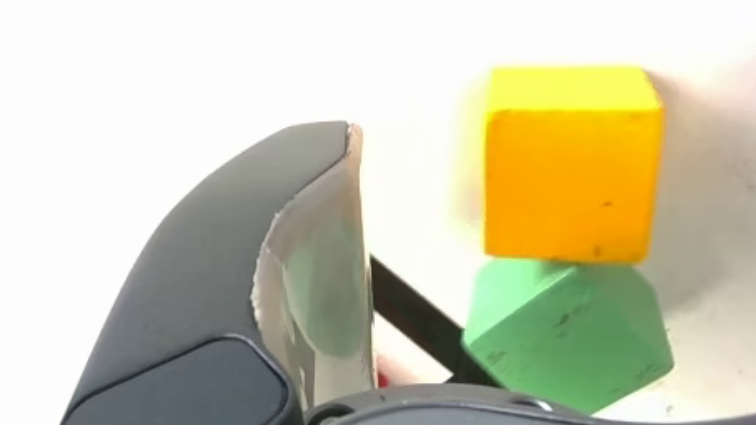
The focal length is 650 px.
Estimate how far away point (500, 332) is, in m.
0.18
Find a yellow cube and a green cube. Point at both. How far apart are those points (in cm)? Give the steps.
Yellow cube: at (571, 130), depth ~ 15.0 cm
Green cube: at (568, 334), depth ~ 17.2 cm
Difference in the image plane ~ 5.2 cm
Depth difference = 17.2 - 15.0 = 2.2 cm
Straight-line distance = sqrt(difference in the image plane**2 + depth difference**2) = sqrt(5.2**2 + 2.2**2) = 5.6 cm
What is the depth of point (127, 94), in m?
0.23
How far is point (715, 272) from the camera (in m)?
0.20
